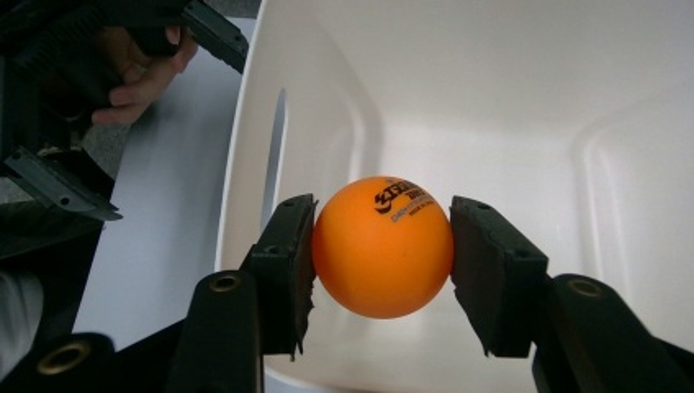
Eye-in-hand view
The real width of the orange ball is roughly three centimetres.
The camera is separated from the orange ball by seven centimetres.
